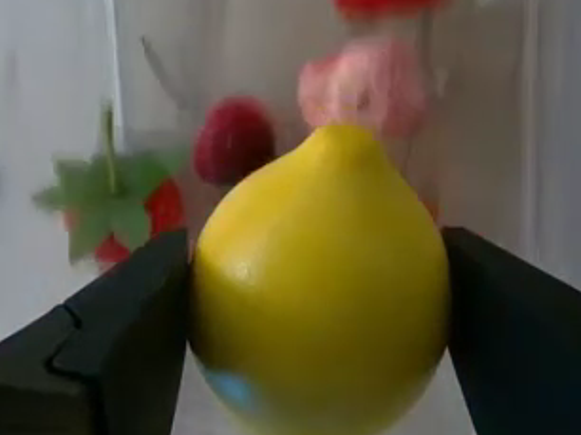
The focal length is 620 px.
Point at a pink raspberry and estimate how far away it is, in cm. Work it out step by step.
Position in the image: (361, 84)
Edge pixels: (299, 86), (424, 86)
Span in pixels = 424 − 299 = 125 px
True span ≈ 2.8 cm
Depth = focal length × true span / span in pixels = 620 × 2.8 / 125 = 13.9 cm
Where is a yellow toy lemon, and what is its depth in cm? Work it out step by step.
Position in the image: (323, 293)
Edge pixels: (240, 185), (399, 414)
Span in pixels = √((399 − 240)² + (414 − 185)²) = 279 px
True span ≈ 4.2 cm
Depth = focal length × true span / span in pixels = 620 × 4.2 / 279 = 9.3 cm
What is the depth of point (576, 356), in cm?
6.7
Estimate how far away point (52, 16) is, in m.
0.192
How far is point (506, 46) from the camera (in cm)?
15.0
